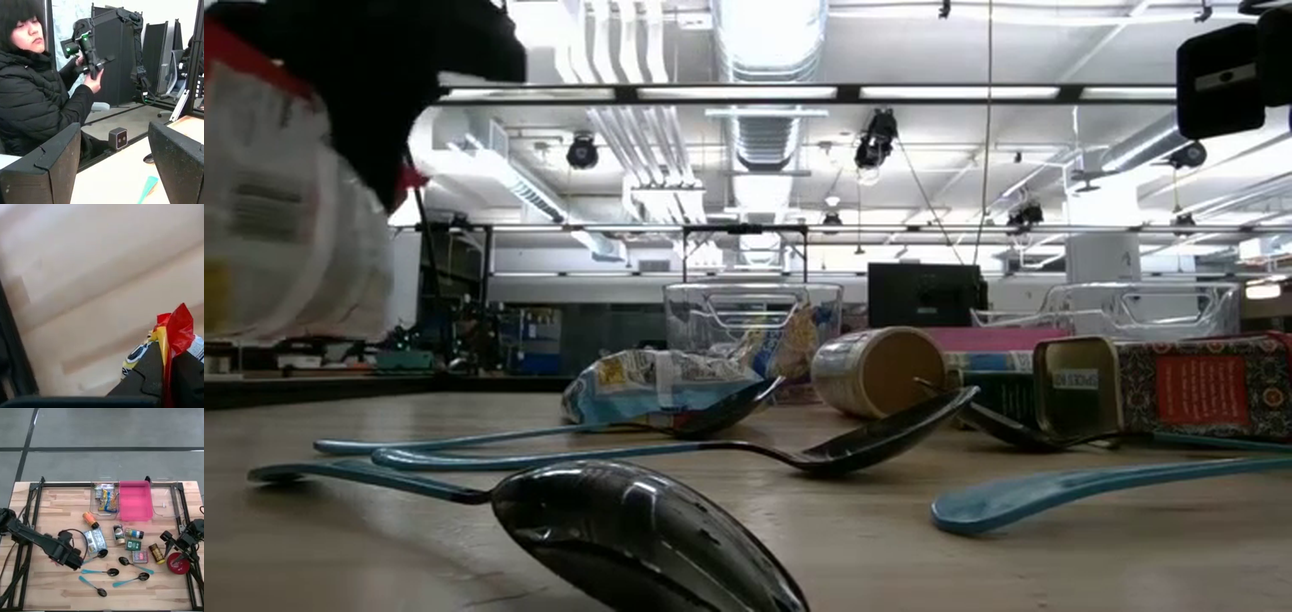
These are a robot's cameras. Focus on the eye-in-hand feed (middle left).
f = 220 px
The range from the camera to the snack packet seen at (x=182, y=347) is nine centimetres.
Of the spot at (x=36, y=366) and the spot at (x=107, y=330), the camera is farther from the spot at (x=36, y=366).
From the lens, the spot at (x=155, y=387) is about six centimetres away.
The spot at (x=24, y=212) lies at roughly thirty-one centimetres from the camera.
